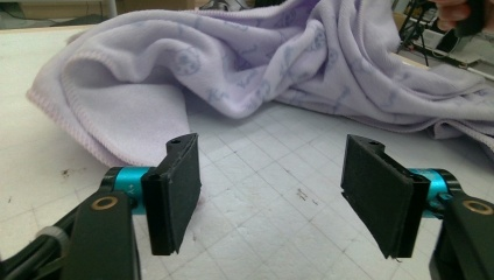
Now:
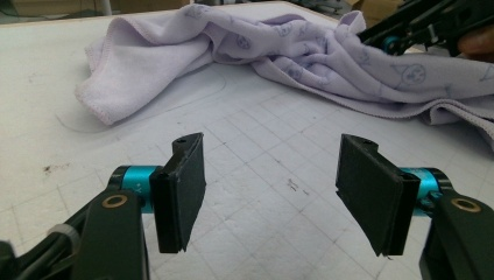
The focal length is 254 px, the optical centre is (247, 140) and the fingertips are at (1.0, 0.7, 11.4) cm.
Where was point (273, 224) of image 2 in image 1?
[283, 232]
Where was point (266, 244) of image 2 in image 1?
[277, 252]
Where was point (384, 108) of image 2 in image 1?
[389, 122]
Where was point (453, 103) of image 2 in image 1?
[457, 119]
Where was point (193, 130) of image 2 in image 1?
[205, 138]
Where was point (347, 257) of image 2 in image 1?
[356, 266]
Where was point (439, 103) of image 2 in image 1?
[443, 119]
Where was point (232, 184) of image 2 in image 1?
[243, 192]
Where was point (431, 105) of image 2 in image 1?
[435, 121]
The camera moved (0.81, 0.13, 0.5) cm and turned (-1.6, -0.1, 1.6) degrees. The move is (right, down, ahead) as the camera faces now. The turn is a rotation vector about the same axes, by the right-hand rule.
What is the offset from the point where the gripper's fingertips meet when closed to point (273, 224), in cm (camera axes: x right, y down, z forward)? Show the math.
In image 1: (283, 232)
Lens distortion: small
Corrected for the turn = (283, 232) rotated by (1.6, 0.1, -1.6) degrees = (286, 223)
Disparity in x = 286 - 273 = 13 px
Pixels from centre = 286 - 247 = 39 px
Depth = (focal length * move right - pixels from centre * move ahead) / disparity = (254 * 0.81 - 39 * 0.5) / 13 = (205.74 - 19.5) / 13 = 186.24 / 13 = 14.3 cm
Right of the camera = (x - centre x) * depth / focal length = (273 - 247) * 14.3 / 254 = 1.5 cm
Down from the camera = (y - centre y) * depth / focal length = (224 - 140) * 14.3 / 254 = 4.7 cm
From the fingertips = (right, down, depth) - fingertips = (1.5, 4.7, 14.3) - (1.0, 0.7, 11.4) = (0.5, 4.0, 2.9) cm
Would closing now pinch that exact spot? no
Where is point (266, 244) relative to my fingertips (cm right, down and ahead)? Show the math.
In image 1: (277, 252)
Lens distortion: small
Corrected for the turn = (277, 252) rotated by (1.6, 0.1, -1.6) degrees = (280, 243)
Disparity in x = 280 - 266 = 14 px
Pixels from centre = 280 - 247 = 33 px
Depth = (focal length * move right - pixels from centre * move ahead) / disparity = (254 * 0.81 - 33 * 0.5) / 14 = (205.74 - 16.5) / 14 = 189.24 / 14 = 13.5 cm
Right of the camera = (x - centre x) * depth / focal length = (266 - 247) * 13.5 / 254 = 1.0 cm
Down from the camera = (y - centre y) * depth / focal length = (244 - 140) * 13.5 / 254 = 5.5 cm
From the fingertips = (right, down, depth) - fingertips = (1.0, 5.5, 13.5) - (1.0, 0.7, 11.4) = (0.0, 4.8, 2.1) cm
Would closing now pinch that exact spot? no
